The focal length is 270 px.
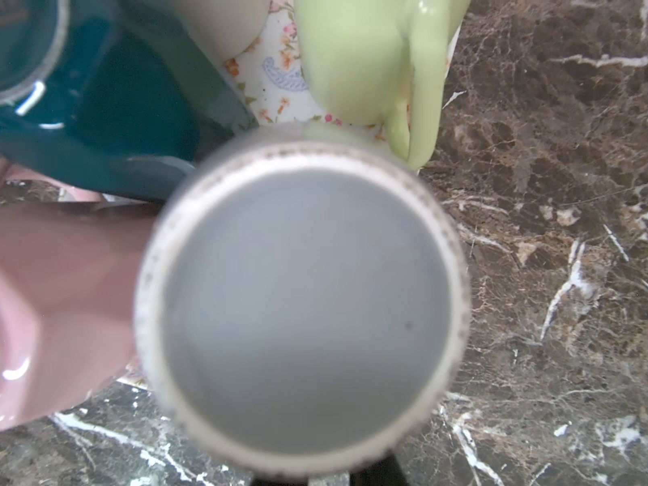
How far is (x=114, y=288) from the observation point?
4.05 inches

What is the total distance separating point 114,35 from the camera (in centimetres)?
7.4

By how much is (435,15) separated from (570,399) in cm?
25.3

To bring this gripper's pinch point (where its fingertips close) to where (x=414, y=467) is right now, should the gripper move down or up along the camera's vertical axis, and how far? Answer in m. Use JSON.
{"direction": "down", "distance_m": 0.107}

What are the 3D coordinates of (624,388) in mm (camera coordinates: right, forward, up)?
(220, 194, -99)

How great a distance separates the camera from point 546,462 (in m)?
0.200

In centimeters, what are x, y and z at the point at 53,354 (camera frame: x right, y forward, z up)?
(-8.3, 8.5, -3.2)

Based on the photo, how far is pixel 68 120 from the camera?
0.248 feet

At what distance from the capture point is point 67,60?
7.0cm

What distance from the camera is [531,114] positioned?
7.05 inches

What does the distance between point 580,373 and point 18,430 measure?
0.416m

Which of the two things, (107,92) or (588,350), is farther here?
(588,350)

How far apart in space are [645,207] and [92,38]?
0.305m

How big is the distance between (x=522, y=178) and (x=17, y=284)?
0.829 feet

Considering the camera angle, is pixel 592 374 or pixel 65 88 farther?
pixel 592 374

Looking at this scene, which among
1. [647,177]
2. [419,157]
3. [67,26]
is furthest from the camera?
[647,177]

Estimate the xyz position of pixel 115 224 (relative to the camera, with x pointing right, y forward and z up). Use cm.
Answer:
(-8.9, 11.8, 0.8)

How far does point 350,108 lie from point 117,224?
0.427 ft

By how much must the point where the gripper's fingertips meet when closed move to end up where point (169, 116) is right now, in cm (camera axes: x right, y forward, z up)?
(-5.5, 0.1, 9.1)

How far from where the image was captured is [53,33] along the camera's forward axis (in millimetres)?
68

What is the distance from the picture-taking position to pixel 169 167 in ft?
0.361

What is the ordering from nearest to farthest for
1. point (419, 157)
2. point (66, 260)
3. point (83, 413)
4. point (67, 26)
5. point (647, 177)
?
point (67, 26), point (66, 260), point (419, 157), point (647, 177), point (83, 413)

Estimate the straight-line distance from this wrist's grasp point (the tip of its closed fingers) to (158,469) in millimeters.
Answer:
201

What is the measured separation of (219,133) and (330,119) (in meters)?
0.081

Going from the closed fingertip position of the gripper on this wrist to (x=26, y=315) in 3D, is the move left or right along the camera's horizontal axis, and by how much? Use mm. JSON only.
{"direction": "left", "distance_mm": 86}

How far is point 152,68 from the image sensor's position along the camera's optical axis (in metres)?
0.085

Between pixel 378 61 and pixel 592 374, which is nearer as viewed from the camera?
pixel 378 61
